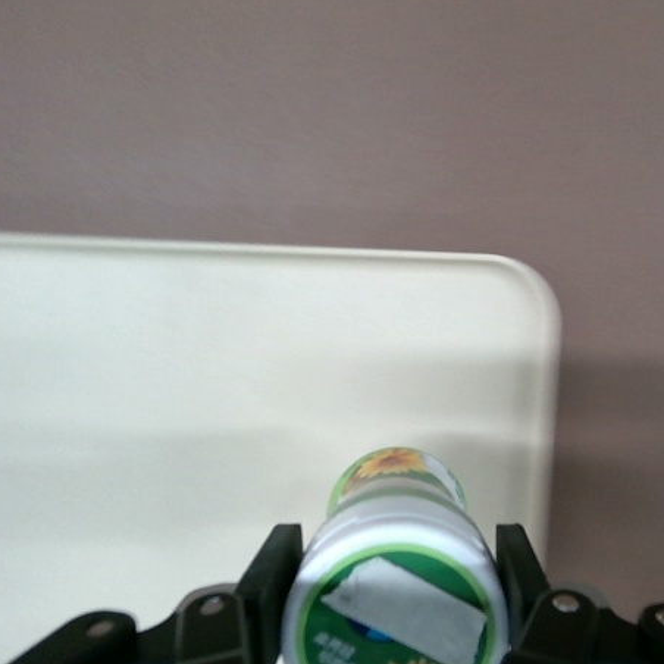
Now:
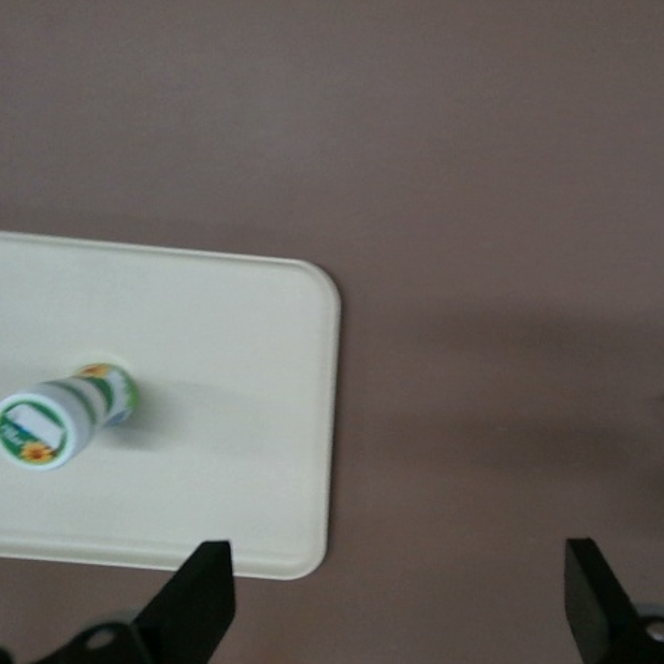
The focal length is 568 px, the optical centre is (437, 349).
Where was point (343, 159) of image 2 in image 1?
[556, 107]
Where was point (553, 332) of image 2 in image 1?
out of view
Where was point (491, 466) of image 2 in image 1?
out of view
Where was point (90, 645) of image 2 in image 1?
on the gripper
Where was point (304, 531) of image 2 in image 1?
hidden
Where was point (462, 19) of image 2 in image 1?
out of view
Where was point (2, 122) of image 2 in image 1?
[55, 78]
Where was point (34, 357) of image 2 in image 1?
[93, 426]
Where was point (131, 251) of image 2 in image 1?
[242, 258]
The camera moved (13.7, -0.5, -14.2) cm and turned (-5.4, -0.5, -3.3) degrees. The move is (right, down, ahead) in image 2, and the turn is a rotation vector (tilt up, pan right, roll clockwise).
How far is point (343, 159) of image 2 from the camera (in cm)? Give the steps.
Same point in image 1: (556, 107)
Lens distortion: small
With the camera's turn undone = (556, 107) rotated by (5.4, 0.5, 3.3) degrees = (583, 48)
Disparity in x = 583 - 343 = 240 px
Pixels from centre = 583 - 437 = 146 px
Depth = (focal length × move right - pixels from centre × move ahead) / disparity = (568 × 13.7 - 146 × (-14.2)) / 240 = (7781.6 - (-2073.2)) / 240 = 9854.8 / 240 = 41.1 cm
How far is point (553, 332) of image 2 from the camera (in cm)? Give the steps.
Same point in image 1: out of view, so can't triangulate
Estimated depth ≈ 43.9 cm
